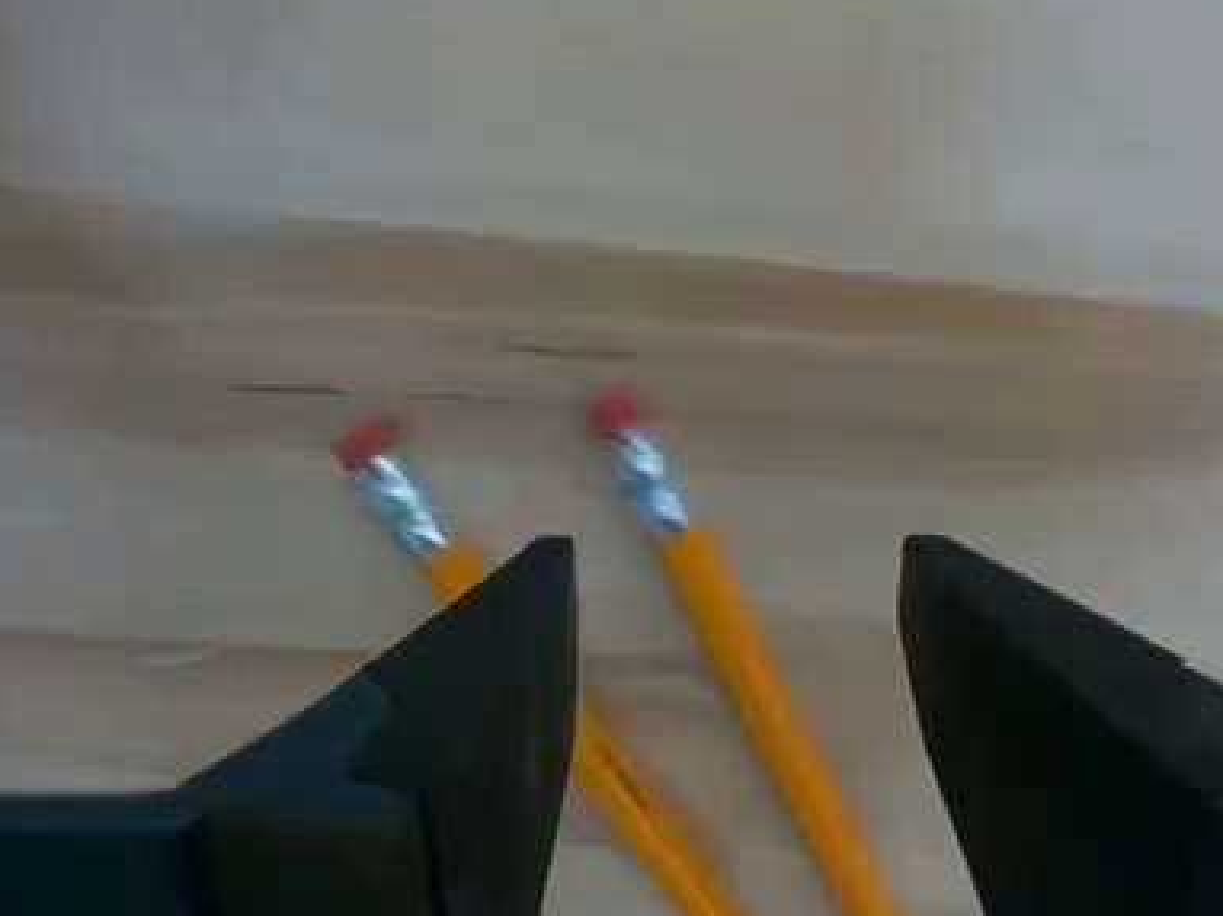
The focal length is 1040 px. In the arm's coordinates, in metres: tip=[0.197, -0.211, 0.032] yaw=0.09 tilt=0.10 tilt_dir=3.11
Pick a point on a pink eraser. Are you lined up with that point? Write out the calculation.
Pink eraser: at (363, 443)
Spot straight below the gripper: (746, 436)
Gap right in the picture ≈ -0.056 m
Gap up in the picture ≈ -0.002 m
Picture right, in the arm's axes = (cos(yaw), sin(yaw)) = (cos(0.09), sin(0.09)) = (0.996, 0.090)
Picture up, in the arm's axes = (-sin(yaw), cos(yaw)) = (-0.090, 0.996)
Move = gap right · picture right + gap up · picture up = -0.056 · (0.996, 0.090) + (-0.002) · (-0.090, 0.996) = (-0.056, -0.007) m
Goal = tip + move = (0.197, -0.211) + (-0.056, -0.007) = (0.141, -0.218) m
Distance to move = √((-0.056)² + (-0.007)²) = 0.056 m
Lined up (within 0.02 m)? 0.056 ≥ 0.02, so no
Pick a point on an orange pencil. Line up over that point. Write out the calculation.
Orange pencil: at (689, 552)
Spot straight below the gripper: (746, 436)
Gap right in the picture ≈ -0.007 m
Gap up in the picture ≈ -0.014 m
Picture right, in the arm's axes = (cos(yaw), sin(yaw)) = (cos(0.09), sin(0.09)) = (0.996, 0.090)
Picture up, in the arm's axes = (-sin(yaw), cos(yaw)) = (-0.090, 0.996)
Move = gap right · picture right + gap up · picture up = -0.007 · (0.996, 0.090) + (-0.014) · (-0.090, 0.996) = (-0.006, -0.015) m
Goal = tip + move = (0.197, -0.211) + (-0.006, -0.015) = (0.191, -0.226) m
Distance to move = √((-0.006)² + (-0.015)²) = 0.016 m
Lined up before the move (within 0.02 m)? 0.016 < 0.02, so yes
